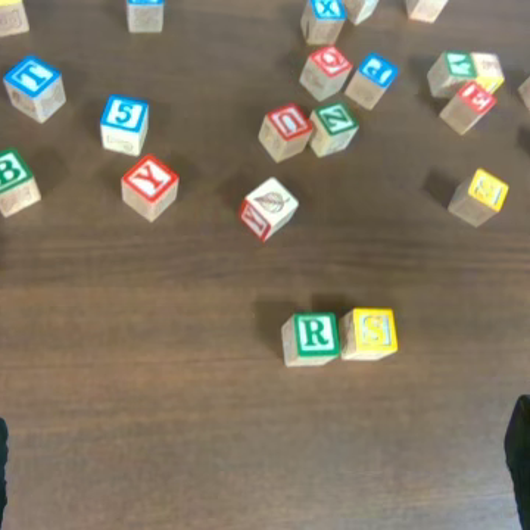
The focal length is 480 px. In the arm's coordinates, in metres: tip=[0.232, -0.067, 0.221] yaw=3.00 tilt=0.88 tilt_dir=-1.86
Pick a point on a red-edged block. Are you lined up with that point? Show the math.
Red-edged block: pixel (150, 181)
Where the gripper would land if lowered vertically: (173, 459)
Offset right in the image ~ -0.029 m
Offset up in the image ~ 0.185 m
Image right, in the arm's axes = (cos(yaw), sin(yaw)) = (cos(3.00), sin(3.00)) = (-0.990, 0.141)
Image up, in the arm's axes = (-sin(yaw), cos(yaw)) = (-0.141, -0.990)
Move = offset right * image right + offset up * image up = -0.029 * (-0.990, 0.141) + 0.185 * (-0.141, -0.990) = (0.003, -0.187) m
Goal = tip + move = (0.232, -0.067) + (0.003, -0.187) = (0.235, -0.254) m
Distance to move = sqrt(0.003**2 + (-0.187)**2) = 0.187 m
Lined up (within 0.02 m)? 0.187 >= 0.02, so no
